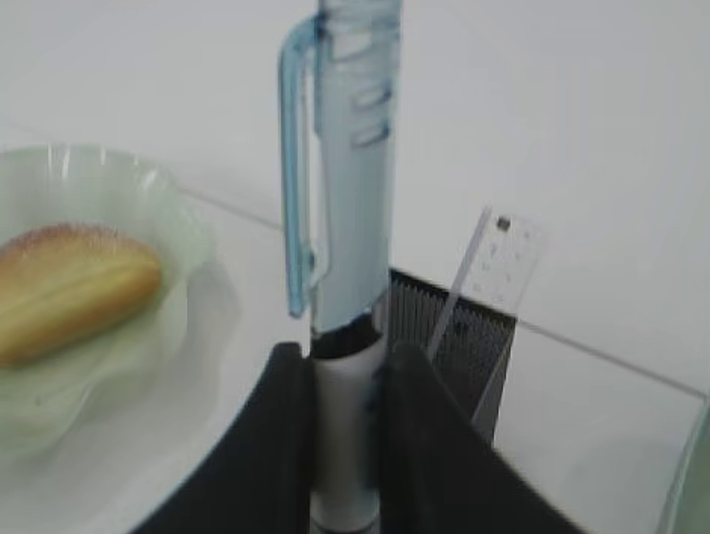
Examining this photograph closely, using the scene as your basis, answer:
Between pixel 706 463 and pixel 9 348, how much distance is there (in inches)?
14.12

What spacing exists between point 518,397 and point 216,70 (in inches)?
15.15

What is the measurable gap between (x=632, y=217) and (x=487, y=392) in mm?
245

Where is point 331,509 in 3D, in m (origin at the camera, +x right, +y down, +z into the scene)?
(-0.004, 0.038, 0.120)

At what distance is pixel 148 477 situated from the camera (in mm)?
399

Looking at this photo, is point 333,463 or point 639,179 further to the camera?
point 639,179

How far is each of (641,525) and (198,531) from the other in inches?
13.89

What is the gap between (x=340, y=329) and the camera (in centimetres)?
10.7

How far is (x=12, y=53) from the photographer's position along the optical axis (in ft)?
2.17

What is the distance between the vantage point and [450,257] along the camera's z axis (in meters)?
0.49

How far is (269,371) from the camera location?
107 millimetres

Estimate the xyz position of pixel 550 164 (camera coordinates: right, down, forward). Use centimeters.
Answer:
(14.4, -7.6, 54.3)

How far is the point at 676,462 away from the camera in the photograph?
0.40 metres

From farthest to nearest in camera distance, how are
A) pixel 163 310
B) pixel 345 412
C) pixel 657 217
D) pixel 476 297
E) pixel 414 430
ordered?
pixel 657 217
pixel 163 310
pixel 476 297
pixel 345 412
pixel 414 430

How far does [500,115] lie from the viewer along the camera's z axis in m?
0.58

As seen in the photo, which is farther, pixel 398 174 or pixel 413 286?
pixel 398 174

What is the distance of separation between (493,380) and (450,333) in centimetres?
3.2

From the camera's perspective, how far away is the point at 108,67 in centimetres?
64.2

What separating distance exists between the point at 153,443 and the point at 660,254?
33.2cm

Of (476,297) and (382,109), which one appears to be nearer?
(382,109)

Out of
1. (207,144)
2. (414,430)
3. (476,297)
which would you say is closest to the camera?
(414,430)

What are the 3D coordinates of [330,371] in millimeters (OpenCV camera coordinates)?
(-4, 15, 110)

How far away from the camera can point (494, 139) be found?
56.2cm
